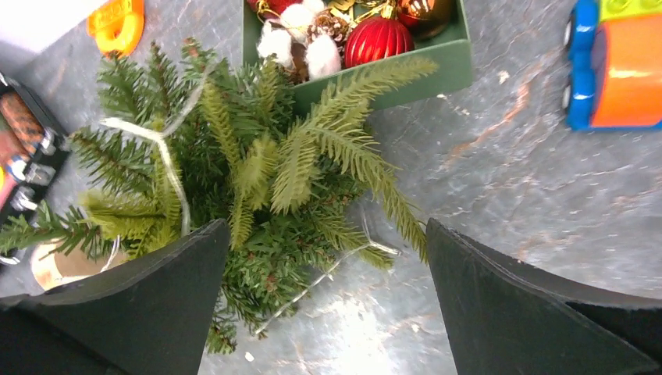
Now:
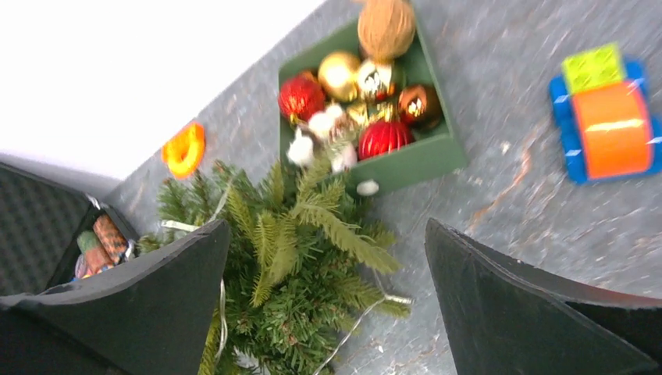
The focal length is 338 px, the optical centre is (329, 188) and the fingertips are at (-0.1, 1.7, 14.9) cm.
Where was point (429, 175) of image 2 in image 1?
[415, 96]
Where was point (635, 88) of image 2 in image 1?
out of view
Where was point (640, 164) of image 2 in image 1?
[651, 117]
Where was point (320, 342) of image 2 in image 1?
[293, 278]
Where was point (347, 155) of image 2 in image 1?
[330, 59]
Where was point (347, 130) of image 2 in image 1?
[332, 27]
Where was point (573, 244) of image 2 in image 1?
[551, 194]
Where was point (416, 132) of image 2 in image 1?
[414, 39]
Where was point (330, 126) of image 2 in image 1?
[309, 21]
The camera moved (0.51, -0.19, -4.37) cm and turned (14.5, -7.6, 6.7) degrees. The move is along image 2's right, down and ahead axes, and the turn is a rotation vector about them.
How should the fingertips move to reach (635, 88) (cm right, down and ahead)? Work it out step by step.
In image 1: out of view, so can't triangulate
Depth by eye ~ 21.9 cm
Right of the camera ~ 20.0 cm
Down from the camera ~ -6.6 cm
Offset = (right, down, depth) - fingertips = (20.0, -6.6, 21.9) - (-0.1, 1.7, 14.9) = (20.1, -8.3, 7.0) cm
Between the fingers? no
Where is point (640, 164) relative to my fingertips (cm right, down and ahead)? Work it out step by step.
In image 1: (651, 117)
Lens distortion: small
Corrected for the turn = (651, 117) rotated by (-14.5, 7.6, -6.7) degrees = (727, 156)
Parallax in x = 727 - 640 = 87 px
Pixels from centre = 727 - 329 = 398 px
Depth = (focal length * move right - pixels from centre * move ahead) / parallax = (338 * 0.51 - 398 * (-4.37)) / 87 = (172.38 - (-1739.26)) / 87 = 1911.64 / 87 = 22.0 cm
Right of the camera ~ 20.5 cm
Down from the camera ~ -1.6 cm
Offset = (right, down, depth) - fingertips = (20.5, -1.6, 22.0) - (-0.1, 1.7, 14.9) = (20.6, -3.3, 7.1) cm
Between the fingers? no
